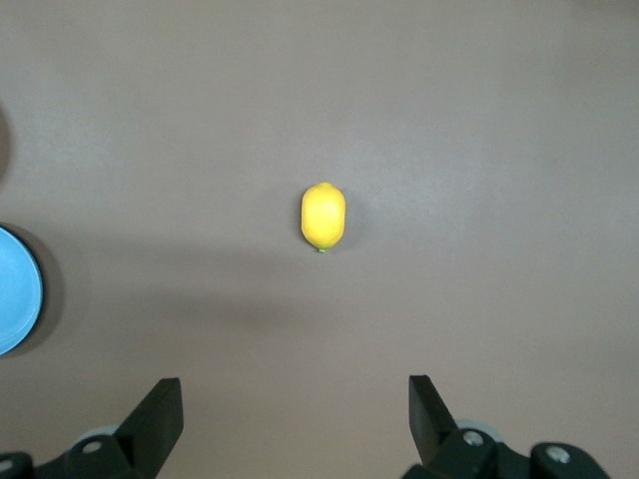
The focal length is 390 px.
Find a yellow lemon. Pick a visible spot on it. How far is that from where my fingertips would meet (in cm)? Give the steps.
Where the fingertips would meet: pixel (296, 381), depth ~ 16.4 cm
Yellow lemon: pixel (322, 200), depth ~ 48.2 cm
Ahead = object depth - fingertip depth = 48.2 - 16.4 = 31.8 cm
Right of the fingertips ~ 1.2 cm
Down from the fingertips ~ -11.1 cm
Total distance = sqrt(ahead**2 + right**2 + down**2) = sqrt(31.8**2 + 1.2**2 + (-11.1)**2) = 33.7 cm
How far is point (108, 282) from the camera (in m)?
0.545
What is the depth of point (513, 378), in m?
0.557
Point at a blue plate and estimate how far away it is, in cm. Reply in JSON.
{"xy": [21, 279], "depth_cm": 53.8}
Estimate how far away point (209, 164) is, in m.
0.530
